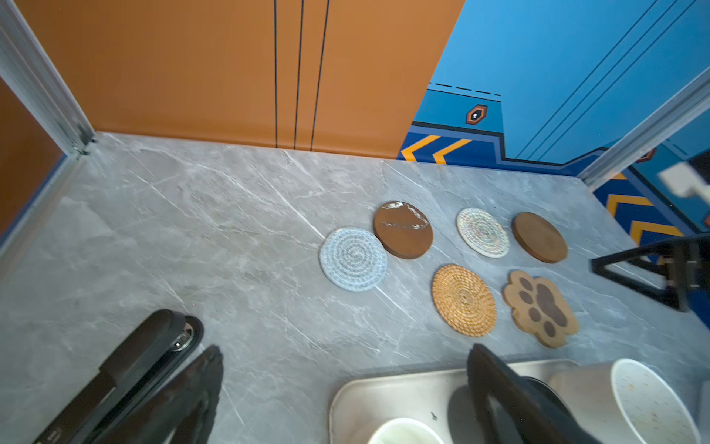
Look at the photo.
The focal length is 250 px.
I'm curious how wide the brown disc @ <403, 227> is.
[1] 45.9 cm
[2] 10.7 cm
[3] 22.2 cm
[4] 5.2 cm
2
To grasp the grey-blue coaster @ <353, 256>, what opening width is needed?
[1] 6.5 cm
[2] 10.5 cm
2
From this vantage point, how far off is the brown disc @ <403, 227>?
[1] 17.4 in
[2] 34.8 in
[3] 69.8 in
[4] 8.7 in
1
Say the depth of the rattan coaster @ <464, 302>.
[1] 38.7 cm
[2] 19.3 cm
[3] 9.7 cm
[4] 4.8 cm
1
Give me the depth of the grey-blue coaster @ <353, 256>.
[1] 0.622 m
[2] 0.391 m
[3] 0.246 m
2
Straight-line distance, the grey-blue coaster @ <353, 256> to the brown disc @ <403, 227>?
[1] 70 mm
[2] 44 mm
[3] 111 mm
3
